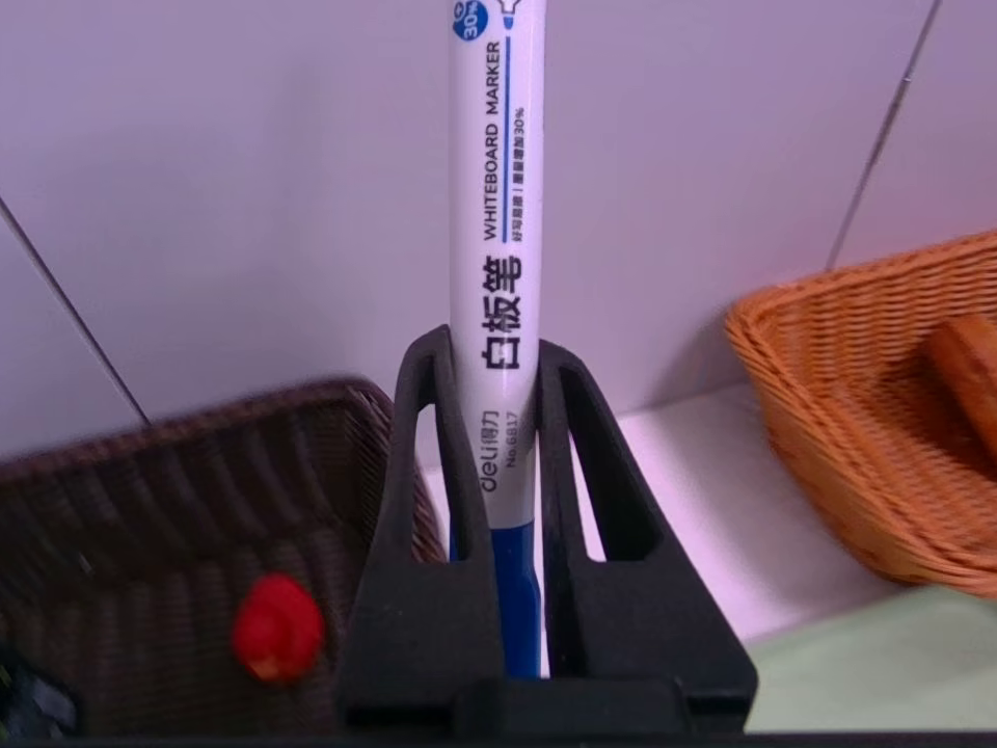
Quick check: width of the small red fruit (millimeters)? 50
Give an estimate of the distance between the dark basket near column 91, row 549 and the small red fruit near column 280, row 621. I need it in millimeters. 118
